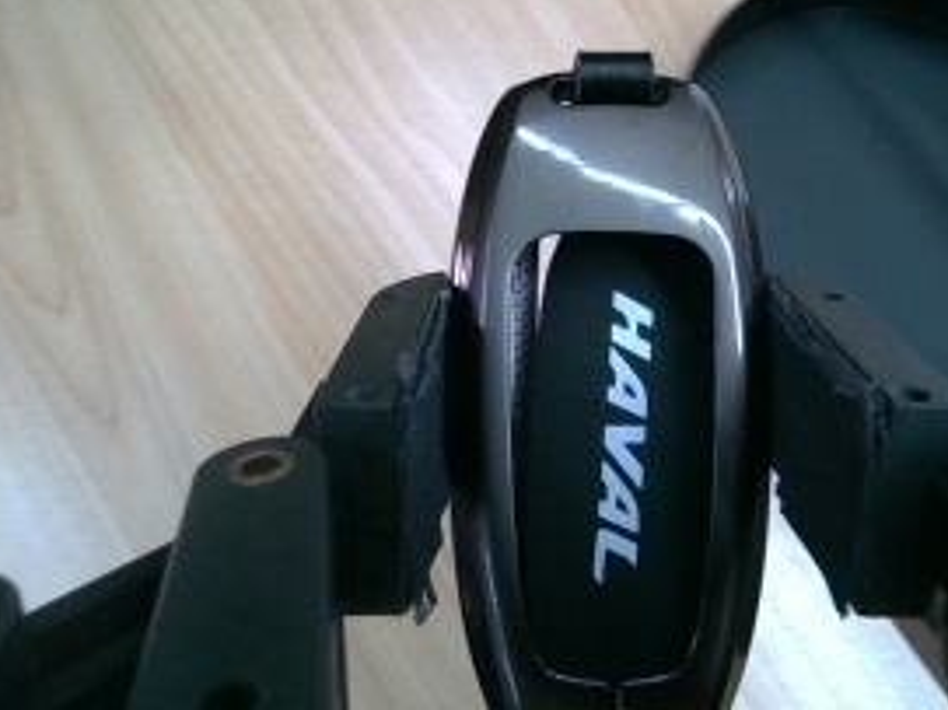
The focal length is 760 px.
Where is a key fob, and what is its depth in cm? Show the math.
Pixel: (606, 435)
Edges: (453, 379), (746, 379)
Span in the image = 746 - 453 = 293 px
Actual span ≈ 3.3 cm
Distance = focal length * actual span / span in the image = 760 * 3.3 / 293 = 8.6 cm
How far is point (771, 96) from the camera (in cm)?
26.1
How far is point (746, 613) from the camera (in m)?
0.086
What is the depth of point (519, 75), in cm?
26.3
